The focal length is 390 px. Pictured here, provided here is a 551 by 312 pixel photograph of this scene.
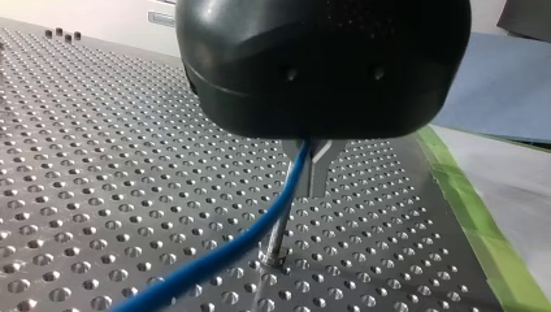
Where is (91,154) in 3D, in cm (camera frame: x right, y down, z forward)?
(-15.0, -1.1, 31.6)

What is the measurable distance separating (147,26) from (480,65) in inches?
32.88

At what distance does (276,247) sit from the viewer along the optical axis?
0.24 meters

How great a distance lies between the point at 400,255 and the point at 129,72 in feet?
1.38

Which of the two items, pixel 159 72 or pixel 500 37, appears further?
pixel 500 37

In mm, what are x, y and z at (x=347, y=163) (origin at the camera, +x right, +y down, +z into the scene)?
(71, -5, 413)

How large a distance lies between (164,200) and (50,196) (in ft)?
0.23

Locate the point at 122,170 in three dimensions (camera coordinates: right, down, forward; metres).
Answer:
(-0.120, 0.002, 0.303)

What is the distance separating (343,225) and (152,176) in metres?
0.15

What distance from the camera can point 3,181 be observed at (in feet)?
0.86

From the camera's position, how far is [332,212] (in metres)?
0.32

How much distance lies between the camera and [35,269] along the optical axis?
20.1 centimetres

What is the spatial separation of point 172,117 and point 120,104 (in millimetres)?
57

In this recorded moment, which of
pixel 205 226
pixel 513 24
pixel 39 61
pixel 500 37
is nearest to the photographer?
pixel 205 226

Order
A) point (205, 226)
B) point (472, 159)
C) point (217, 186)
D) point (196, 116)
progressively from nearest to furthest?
point (205, 226)
point (217, 186)
point (196, 116)
point (472, 159)

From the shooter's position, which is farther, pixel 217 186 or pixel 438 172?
pixel 438 172

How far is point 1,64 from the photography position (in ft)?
1.48

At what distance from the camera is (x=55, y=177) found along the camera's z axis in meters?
0.28

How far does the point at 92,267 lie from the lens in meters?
0.21

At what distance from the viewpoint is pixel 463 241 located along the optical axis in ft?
1.05

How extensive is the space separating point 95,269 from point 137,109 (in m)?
0.24

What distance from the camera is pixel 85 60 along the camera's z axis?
1.733 ft

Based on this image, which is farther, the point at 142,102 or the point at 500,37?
the point at 500,37
